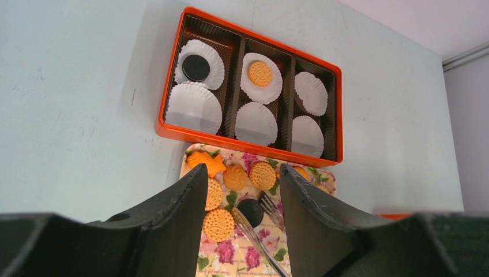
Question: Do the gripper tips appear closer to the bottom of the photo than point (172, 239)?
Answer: no

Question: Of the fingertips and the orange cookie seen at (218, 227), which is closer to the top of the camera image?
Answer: the fingertips

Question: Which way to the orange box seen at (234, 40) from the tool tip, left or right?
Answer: left

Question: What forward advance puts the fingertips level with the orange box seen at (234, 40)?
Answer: approx. 328 millimeters

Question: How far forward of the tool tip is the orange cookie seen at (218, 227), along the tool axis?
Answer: approx. 52 millimeters

